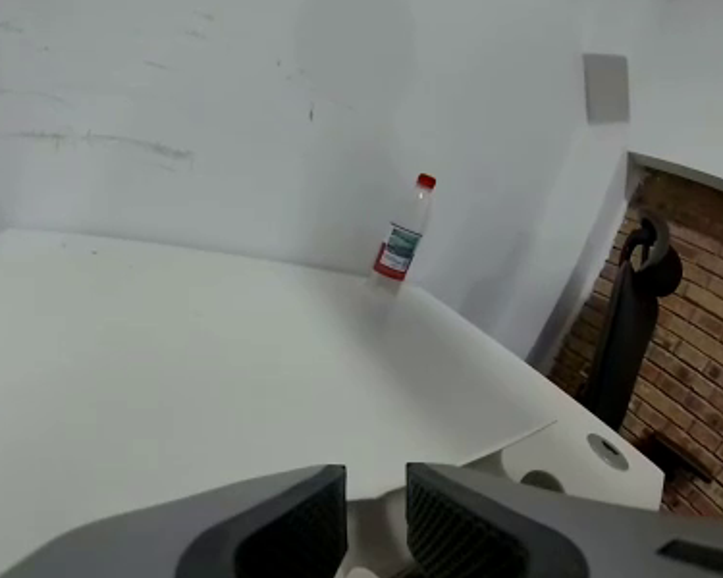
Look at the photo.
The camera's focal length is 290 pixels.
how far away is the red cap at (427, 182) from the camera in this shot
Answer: approx. 50.7 centimeters
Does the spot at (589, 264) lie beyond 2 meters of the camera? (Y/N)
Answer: N
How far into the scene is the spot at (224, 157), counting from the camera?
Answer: approx. 42.5 centimeters
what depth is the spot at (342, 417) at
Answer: approx. 22.1 centimeters
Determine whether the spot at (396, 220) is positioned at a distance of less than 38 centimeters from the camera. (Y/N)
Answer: N
